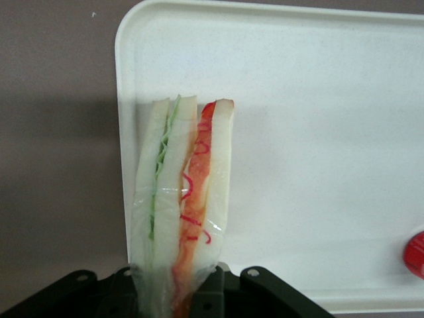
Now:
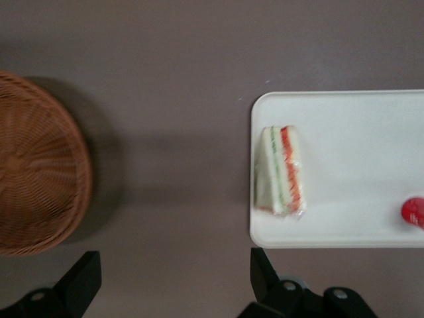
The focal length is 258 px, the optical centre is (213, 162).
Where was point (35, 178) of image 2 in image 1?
out of view
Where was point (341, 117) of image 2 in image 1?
[313, 72]
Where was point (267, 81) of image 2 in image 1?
out of view
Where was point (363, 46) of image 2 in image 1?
out of view
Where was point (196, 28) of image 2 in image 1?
out of view
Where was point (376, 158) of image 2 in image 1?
[372, 159]
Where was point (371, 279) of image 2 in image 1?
out of view
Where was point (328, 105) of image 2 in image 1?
[287, 44]
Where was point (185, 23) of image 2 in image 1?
out of view
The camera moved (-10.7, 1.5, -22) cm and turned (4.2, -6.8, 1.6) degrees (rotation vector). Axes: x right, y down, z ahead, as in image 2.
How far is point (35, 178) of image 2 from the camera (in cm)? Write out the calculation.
In image 1: out of view, so can't triangulate
Depth: about 43.7 cm
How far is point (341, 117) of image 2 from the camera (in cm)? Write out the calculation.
In image 1: (313, 72)
Lens distortion: small
Without the rotation = (313, 72) rotated by (-4.2, 6.8, -1.6) degrees = (345, 85)
Disparity in y = 85 - 117 = -32 px
Pixels from centre = 85 - 162 = -77 px
Depth = (focal length * move down - pixels from centre * move ahead) / disparity = (258 * 1.5 - (-77) * (-22)) / (-32) = (387 - 1694) / (-32) = -1307 / (-32) = 40.8 cm
